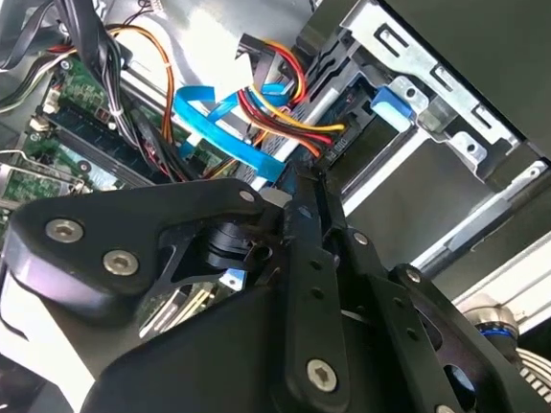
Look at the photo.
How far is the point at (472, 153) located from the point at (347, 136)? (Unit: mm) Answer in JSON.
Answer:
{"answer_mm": 53}
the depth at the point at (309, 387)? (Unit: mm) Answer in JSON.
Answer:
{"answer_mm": 59}
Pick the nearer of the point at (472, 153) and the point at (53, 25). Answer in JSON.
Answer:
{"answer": "point at (472, 153)"}
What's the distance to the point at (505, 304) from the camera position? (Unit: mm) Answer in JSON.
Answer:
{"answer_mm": 412}
